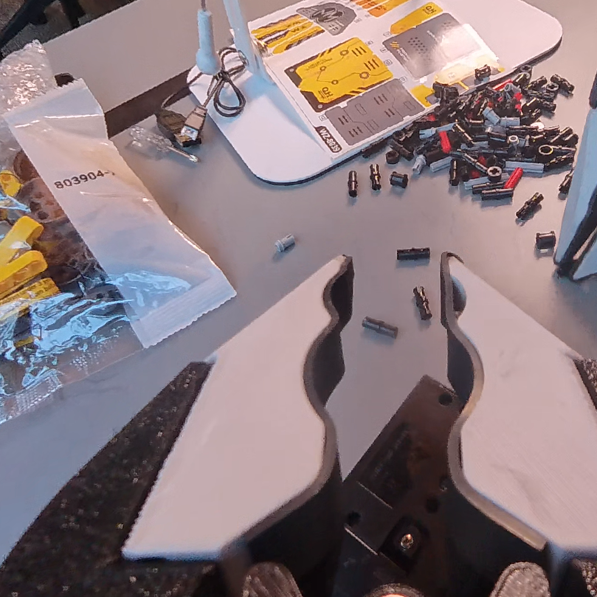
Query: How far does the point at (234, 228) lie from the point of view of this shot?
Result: 28.1 cm.
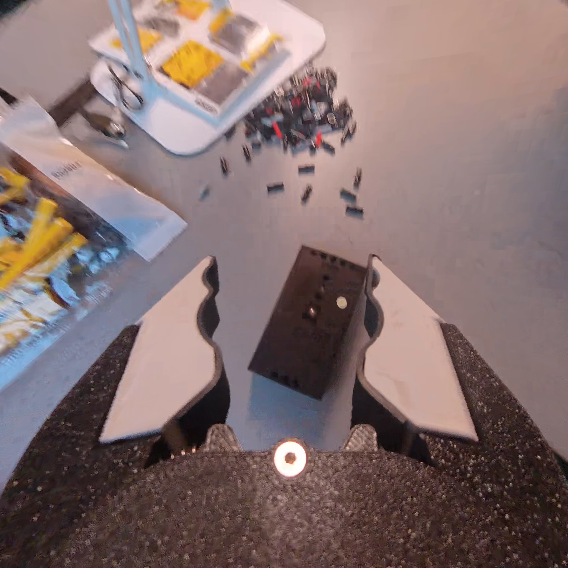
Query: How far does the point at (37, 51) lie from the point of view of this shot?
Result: 33.0 cm.
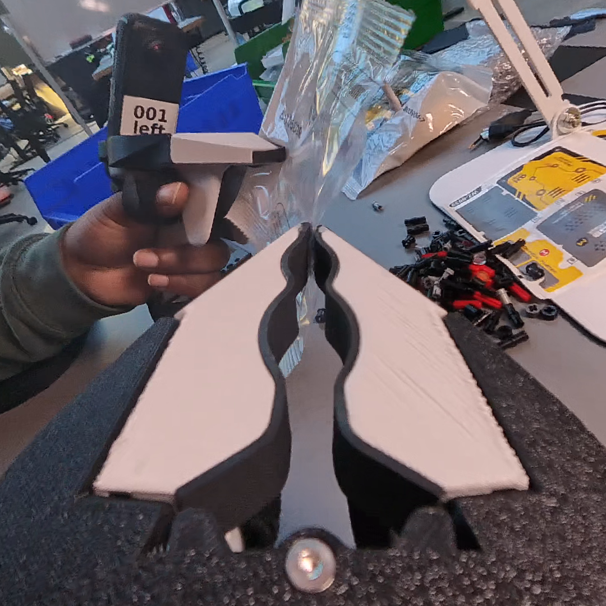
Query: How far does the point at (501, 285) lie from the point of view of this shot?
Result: 25.4 cm.
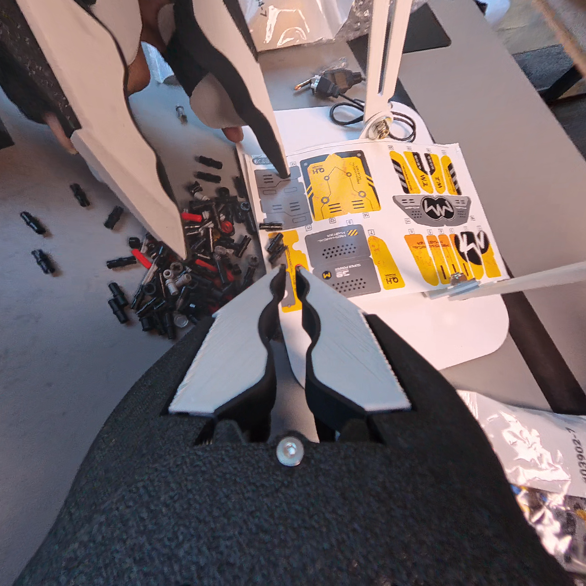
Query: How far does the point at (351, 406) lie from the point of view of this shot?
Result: 6.5 cm.
